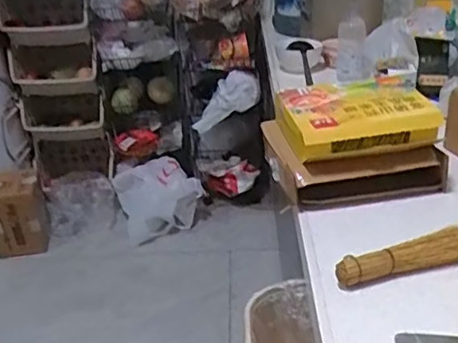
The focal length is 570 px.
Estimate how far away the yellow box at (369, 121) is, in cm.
100.7
